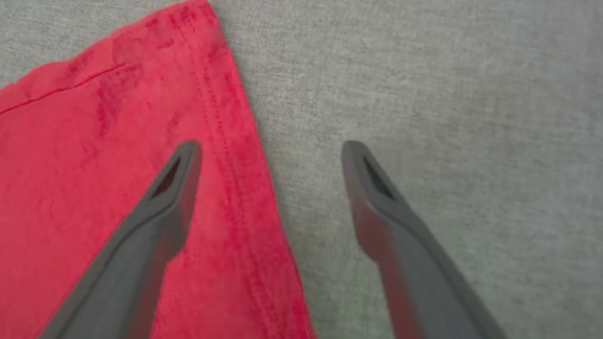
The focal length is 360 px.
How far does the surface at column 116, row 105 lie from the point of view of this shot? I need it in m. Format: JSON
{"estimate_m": 0.139}

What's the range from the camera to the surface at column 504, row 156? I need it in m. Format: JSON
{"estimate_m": 0.135}

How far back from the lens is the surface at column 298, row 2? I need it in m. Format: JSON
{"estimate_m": 0.146}

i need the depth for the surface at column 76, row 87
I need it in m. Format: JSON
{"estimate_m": 0.139}

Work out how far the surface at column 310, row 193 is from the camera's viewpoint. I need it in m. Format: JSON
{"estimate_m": 0.133}

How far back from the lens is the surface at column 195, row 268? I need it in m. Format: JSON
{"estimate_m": 0.130}

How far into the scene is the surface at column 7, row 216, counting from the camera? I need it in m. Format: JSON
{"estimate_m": 0.135}

